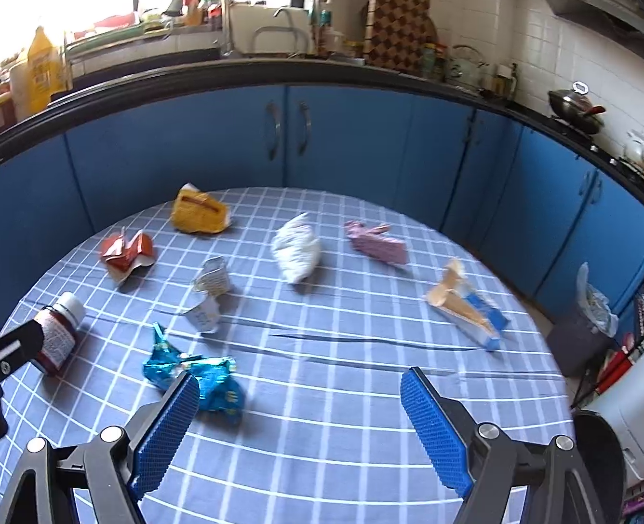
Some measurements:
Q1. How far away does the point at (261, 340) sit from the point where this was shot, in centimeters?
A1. 21.9

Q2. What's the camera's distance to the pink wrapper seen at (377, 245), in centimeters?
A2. 29.7

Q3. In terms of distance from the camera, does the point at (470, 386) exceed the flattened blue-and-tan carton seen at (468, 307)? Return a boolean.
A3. false

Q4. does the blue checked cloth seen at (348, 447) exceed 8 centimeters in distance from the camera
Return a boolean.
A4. true

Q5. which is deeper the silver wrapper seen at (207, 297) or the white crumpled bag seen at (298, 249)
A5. white crumpled bag

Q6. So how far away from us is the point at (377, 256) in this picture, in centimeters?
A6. 31.0

